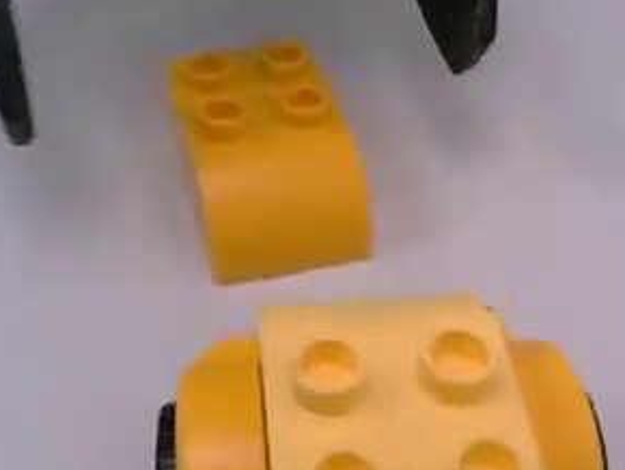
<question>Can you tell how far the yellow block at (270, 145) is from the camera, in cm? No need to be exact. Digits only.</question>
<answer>16</answer>
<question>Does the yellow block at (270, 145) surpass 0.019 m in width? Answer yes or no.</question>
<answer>Yes.</answer>
